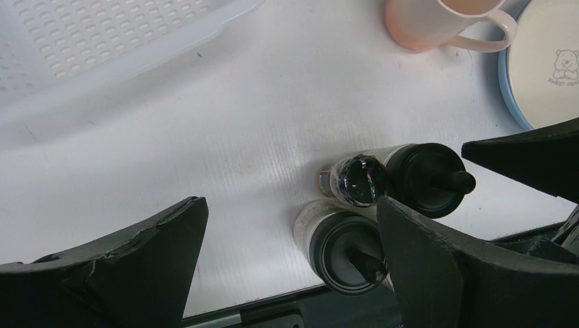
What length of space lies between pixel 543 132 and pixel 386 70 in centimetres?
19.1

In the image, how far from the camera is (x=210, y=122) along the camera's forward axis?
31.7 centimetres

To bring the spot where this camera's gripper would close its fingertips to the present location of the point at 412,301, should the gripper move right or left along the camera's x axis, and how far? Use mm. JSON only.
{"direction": "right", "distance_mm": 44}

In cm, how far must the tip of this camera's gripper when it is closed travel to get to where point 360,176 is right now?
9.6

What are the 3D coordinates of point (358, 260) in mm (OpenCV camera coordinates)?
(45, 65, 206)

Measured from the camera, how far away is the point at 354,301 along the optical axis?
339 millimetres

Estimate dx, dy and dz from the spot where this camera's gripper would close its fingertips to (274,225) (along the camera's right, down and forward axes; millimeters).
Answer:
(-19, 46, 177)

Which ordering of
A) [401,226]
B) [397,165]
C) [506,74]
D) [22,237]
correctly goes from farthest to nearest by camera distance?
[506,74]
[22,237]
[397,165]
[401,226]

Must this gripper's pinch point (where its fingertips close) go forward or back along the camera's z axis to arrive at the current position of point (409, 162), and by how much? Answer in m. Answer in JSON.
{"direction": "forward", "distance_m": 0.084}

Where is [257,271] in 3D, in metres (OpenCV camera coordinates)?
(-0.039, 0.114, 0.323)

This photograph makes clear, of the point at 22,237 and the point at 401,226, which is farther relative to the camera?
the point at 22,237

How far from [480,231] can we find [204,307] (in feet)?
1.10

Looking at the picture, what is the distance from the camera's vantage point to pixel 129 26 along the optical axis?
30.4cm

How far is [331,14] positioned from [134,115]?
0.800ft

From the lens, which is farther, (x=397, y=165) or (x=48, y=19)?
(x=48, y=19)

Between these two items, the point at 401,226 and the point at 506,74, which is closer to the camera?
the point at 401,226

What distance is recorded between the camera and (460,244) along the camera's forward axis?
83 mm

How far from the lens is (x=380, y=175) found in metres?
0.23

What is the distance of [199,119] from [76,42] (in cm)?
14.3

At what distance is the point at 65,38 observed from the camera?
0.29 meters

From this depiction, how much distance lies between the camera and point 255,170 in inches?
12.73

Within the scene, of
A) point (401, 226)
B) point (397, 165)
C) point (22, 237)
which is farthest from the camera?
point (22, 237)

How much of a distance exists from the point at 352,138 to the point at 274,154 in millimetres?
92

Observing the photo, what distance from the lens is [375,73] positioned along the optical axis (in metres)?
0.34

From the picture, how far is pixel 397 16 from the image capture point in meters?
0.31

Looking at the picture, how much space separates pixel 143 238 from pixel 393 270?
0.317 ft

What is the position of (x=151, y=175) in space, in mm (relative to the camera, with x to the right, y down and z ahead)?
(-148, 10, 308)
